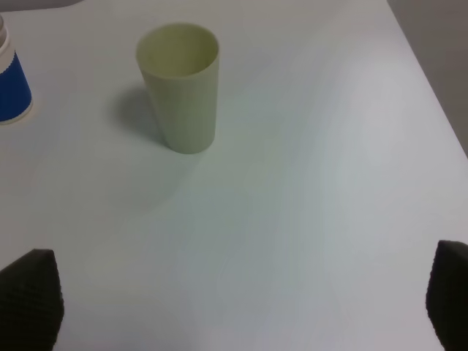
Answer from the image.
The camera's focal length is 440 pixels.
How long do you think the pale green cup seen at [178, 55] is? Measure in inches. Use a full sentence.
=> Along its longest axis, the pale green cup seen at [178, 55] measures 4.7 inches.
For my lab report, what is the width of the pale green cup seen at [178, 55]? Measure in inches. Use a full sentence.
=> The pale green cup seen at [178, 55] measures 2.4 inches across.
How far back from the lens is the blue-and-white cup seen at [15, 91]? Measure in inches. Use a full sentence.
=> The distance from the camera to the blue-and-white cup seen at [15, 91] is 17.7 inches.
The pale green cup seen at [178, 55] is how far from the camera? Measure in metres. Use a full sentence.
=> The pale green cup seen at [178, 55] lies at roughly 0.412 metres from the camera.
